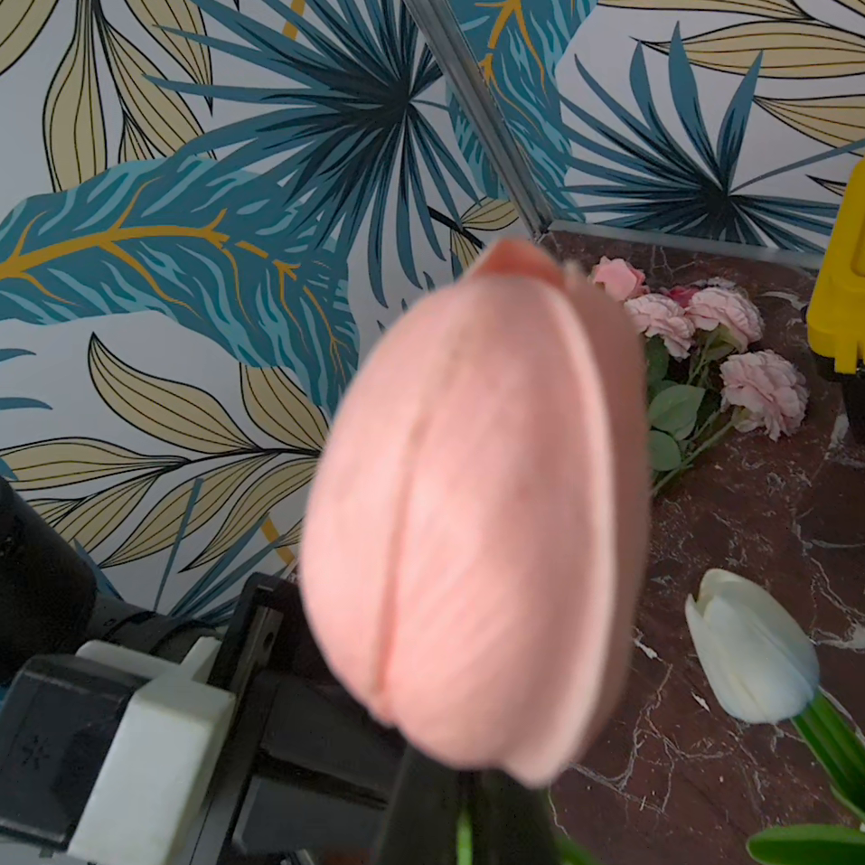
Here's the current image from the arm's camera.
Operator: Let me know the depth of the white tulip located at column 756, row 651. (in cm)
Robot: 19.5
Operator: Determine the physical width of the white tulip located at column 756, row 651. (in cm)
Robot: 3.3
